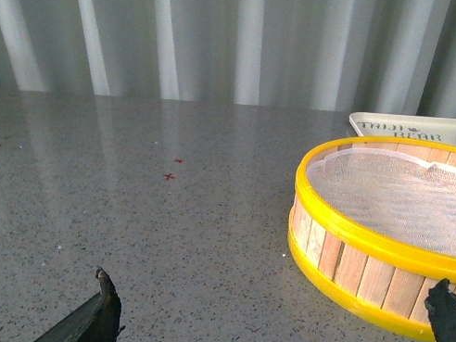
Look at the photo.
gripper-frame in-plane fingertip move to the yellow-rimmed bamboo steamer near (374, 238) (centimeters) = 7.8 right, then 5.6 down
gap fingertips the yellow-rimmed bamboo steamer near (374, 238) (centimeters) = 15.2
